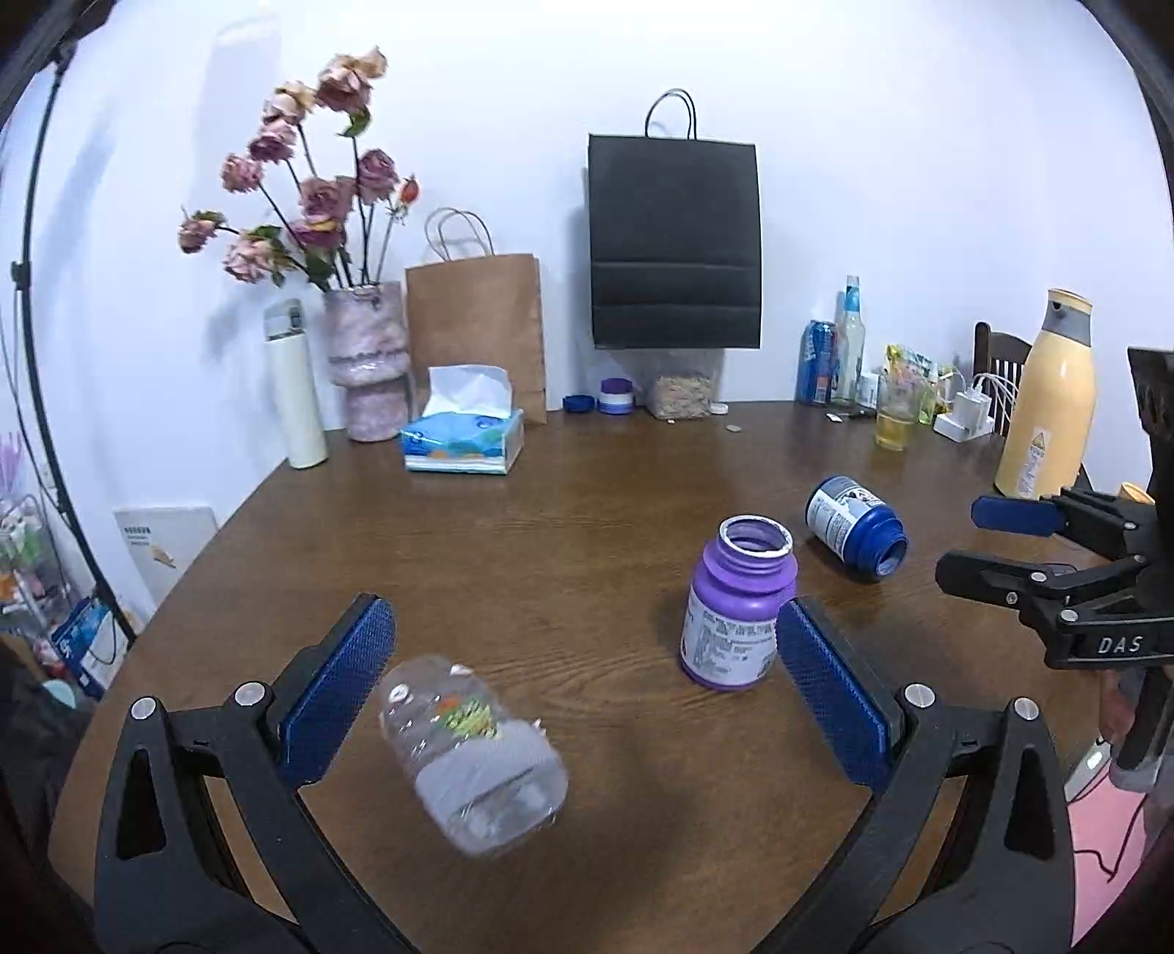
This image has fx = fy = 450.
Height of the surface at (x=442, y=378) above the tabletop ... 10.4 centimetres
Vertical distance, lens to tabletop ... 23.1 centimetres
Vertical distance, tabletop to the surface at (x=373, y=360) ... 12.9 centimetres
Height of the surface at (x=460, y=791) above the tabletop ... 6.0 centimetres
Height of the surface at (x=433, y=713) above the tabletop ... 6.3 centimetres
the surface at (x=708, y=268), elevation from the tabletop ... 24.5 centimetres
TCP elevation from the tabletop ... 14.5 centimetres
